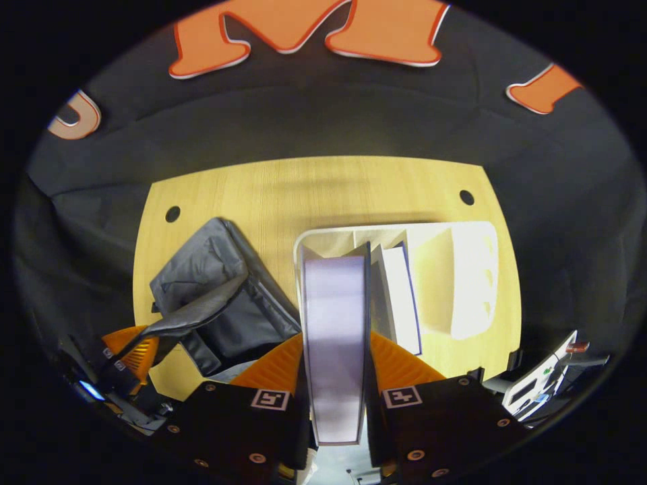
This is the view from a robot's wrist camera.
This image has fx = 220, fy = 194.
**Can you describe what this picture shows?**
A fisheye view shows a gripper with orange fingers holding a pale, flat item over a white divided holder on a light wooden table, with a dark bag to the left and black cloth around it.

**Estimate the camera's range to the book at pixel [335, 336].**
Around 113 mm.

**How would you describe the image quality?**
Wide-angle fisheye view with dark, curved edges and bright spots.

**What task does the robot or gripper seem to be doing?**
It seems to be moving a flat, book-like item into or out of a white divided holder on the table.

